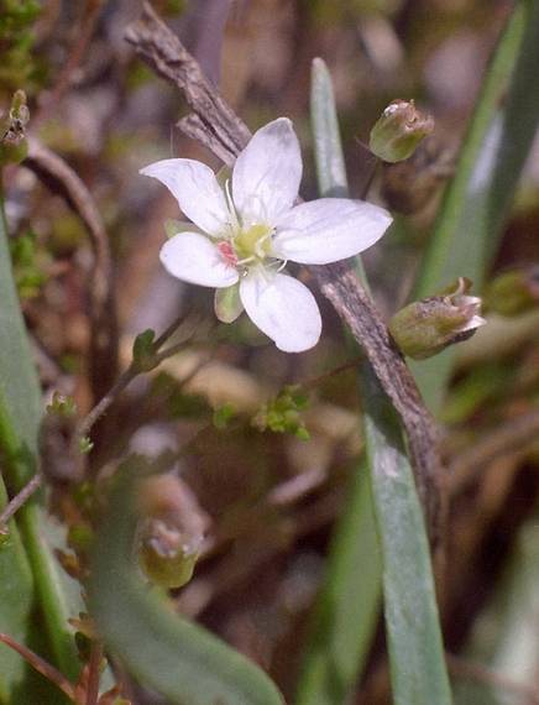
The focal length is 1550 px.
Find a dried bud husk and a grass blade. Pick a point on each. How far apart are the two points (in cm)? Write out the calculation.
Dried bud husk: at (169, 531), depth ≈ 6.0 cm
Grass blade: at (345, 602), depth ≈ 7.7 cm
Offset across the image ≈ 0.9 cm
Depth offset = 7.7 - 6.0 = 1.7 cm
Total distance = √(offset across the image² + depth offset²) = √(0.9² + 1.7²) = 1.9 cm
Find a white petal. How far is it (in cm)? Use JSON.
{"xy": [329, 230], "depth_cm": 6.6}
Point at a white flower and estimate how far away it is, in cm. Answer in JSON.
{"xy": [262, 234], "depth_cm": 6.7}
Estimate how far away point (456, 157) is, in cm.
7.7
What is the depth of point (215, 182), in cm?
6.6
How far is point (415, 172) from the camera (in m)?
0.07
